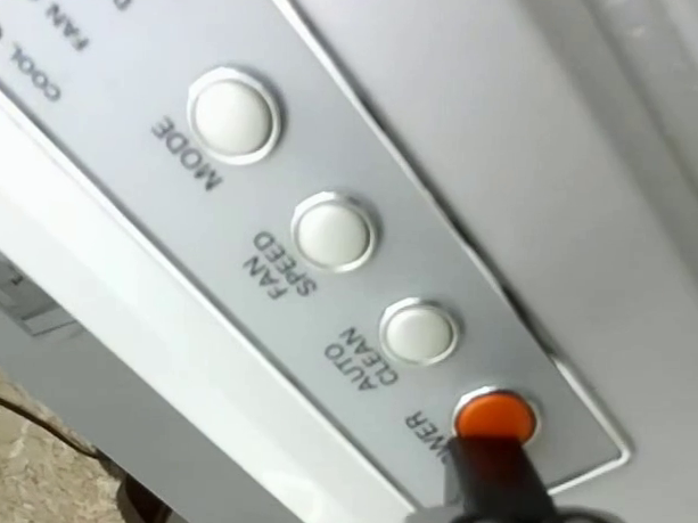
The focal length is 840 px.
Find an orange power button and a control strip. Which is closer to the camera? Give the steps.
Orange power button: at (494, 414), depth ≈ 16.7 cm
Control strip: at (284, 176), depth ≈ 14.2 cm
Depths: 14.2 < 16.7
Answer: control strip
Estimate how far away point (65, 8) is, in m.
0.129
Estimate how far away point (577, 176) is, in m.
0.136
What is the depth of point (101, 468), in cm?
71.2
